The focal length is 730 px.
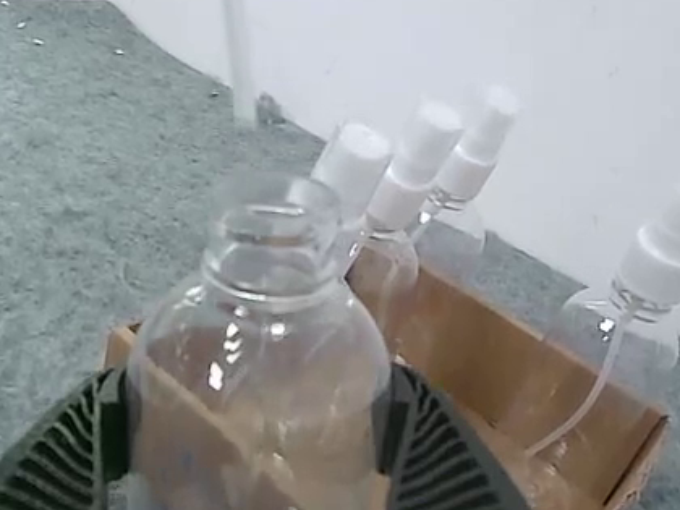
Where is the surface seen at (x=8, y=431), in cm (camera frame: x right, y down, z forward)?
(-12.3, 6.6, 26.5)

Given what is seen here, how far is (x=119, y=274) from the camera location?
1.187ft

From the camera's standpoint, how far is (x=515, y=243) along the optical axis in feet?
1.66

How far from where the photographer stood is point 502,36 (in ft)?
1.57

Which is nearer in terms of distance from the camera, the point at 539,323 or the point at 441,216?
the point at 441,216

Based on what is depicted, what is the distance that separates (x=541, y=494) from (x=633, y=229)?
0.21 m

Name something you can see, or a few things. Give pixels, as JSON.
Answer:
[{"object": "box", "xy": [614, 493]}]

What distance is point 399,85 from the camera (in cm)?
53.1

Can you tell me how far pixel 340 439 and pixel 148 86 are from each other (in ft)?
1.69

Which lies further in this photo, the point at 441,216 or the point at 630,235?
the point at 630,235

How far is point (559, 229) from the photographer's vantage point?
1.598 feet

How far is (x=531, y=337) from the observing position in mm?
321

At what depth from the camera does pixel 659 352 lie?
26.3 centimetres

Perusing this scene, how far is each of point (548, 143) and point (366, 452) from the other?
39.2 centimetres

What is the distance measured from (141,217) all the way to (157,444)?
312 millimetres

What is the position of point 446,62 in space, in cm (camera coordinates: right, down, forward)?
(7.3, -13.3, 50.5)

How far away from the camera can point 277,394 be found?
0.374ft
